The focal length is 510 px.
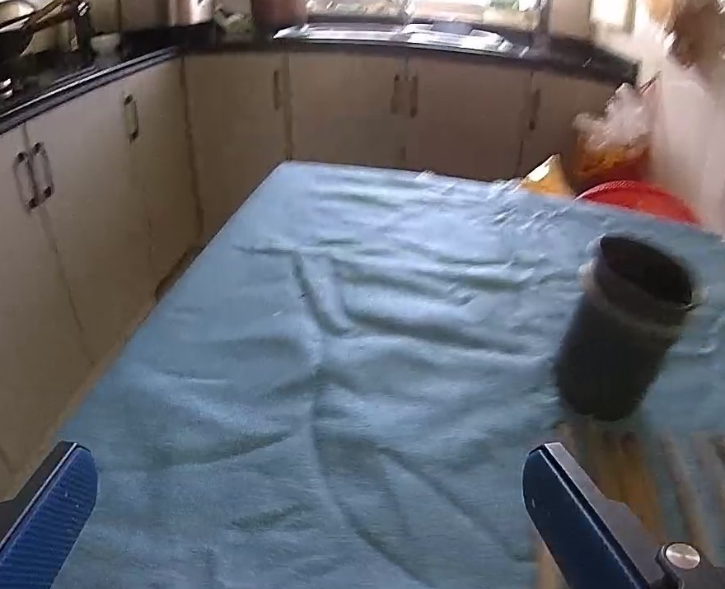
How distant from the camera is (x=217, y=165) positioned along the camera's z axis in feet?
5.482

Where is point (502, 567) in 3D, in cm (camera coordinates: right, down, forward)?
(7.5, 13.8, 22.5)

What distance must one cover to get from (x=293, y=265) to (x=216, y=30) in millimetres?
1591

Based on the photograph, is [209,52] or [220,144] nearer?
[209,52]

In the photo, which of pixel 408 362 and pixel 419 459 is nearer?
pixel 419 459

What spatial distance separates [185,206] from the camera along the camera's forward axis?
1.693 m

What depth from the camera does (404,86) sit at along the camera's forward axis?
4.688 feet

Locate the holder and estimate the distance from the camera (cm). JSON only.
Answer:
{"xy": [620, 329], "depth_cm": 27.5}

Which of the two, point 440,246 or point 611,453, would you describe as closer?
point 611,453

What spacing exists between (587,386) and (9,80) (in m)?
1.375

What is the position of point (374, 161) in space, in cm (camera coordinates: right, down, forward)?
(4.2, -42.3, 158.5)

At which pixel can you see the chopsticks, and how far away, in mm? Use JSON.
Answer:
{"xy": [719, 493], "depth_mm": 255}

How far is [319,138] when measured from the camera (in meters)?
1.565

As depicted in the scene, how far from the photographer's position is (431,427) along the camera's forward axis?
0.992 ft

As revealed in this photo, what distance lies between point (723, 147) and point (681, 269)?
0.814 metres

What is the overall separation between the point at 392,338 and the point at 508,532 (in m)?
0.170

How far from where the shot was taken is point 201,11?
1432 millimetres

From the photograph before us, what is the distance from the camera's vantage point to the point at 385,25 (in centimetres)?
165.8

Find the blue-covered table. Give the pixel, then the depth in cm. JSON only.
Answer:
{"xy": [315, 411], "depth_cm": 30.7}

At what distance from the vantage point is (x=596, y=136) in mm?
1210
